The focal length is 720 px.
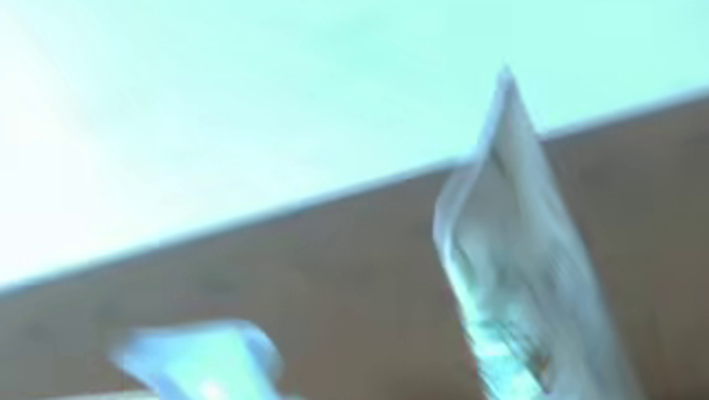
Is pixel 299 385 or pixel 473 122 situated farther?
pixel 473 122

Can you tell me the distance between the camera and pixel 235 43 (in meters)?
0.638

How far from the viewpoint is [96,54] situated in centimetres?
66.7

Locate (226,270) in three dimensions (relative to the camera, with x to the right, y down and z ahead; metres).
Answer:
(-0.110, 0.063, 0.642)

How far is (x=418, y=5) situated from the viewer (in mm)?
592

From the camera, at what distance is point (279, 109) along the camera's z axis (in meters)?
0.663

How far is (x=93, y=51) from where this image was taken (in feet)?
2.185

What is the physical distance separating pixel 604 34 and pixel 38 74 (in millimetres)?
497

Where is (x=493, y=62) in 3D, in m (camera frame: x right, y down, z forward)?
(0.118, -0.115, 0.604)

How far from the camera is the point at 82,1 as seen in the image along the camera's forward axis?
64.4 centimetres

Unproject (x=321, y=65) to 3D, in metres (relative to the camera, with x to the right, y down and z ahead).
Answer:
(-0.026, -0.115, 0.635)

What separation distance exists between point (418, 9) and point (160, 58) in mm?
231

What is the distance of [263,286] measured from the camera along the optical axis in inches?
23.23

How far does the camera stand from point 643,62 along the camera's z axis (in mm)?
579

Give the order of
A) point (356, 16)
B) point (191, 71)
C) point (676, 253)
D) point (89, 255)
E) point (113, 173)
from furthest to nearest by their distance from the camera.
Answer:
1. point (89, 255)
2. point (113, 173)
3. point (191, 71)
4. point (356, 16)
5. point (676, 253)

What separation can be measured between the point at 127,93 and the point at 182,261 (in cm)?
16.0

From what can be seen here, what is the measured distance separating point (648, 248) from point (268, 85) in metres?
0.364

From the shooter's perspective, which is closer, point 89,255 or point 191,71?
point 191,71

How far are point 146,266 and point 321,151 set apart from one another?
8.09 inches

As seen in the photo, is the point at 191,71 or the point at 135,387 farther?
the point at 191,71

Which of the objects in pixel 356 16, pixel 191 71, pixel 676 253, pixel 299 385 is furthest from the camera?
pixel 191 71

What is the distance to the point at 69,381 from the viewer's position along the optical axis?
0.580 meters

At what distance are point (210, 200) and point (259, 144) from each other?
8.4 cm
